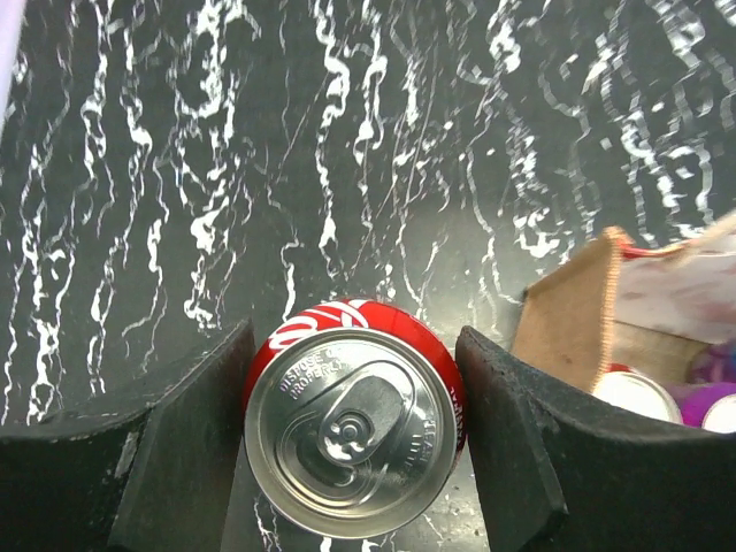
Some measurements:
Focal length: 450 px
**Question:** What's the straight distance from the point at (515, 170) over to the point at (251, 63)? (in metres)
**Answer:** 0.300 m.

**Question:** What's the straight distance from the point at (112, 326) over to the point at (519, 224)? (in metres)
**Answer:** 0.393 m.

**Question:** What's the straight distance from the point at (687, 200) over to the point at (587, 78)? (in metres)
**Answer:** 0.144 m.

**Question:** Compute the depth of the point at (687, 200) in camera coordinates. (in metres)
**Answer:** 0.382 m.

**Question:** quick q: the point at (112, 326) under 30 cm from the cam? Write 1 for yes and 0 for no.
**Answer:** 0

